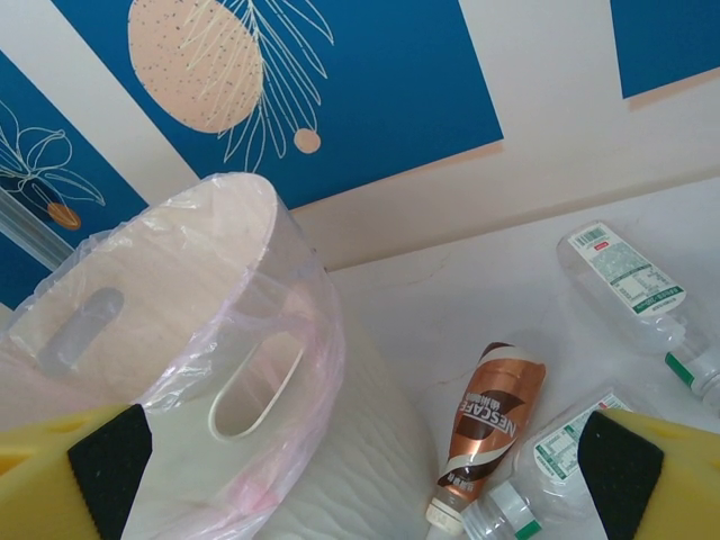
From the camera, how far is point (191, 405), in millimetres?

192

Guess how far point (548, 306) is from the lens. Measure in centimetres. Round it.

48

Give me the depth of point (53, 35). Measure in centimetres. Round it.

53

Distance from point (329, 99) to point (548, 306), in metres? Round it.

0.35

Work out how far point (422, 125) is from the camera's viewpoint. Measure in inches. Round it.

21

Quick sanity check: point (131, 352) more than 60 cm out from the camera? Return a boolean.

false

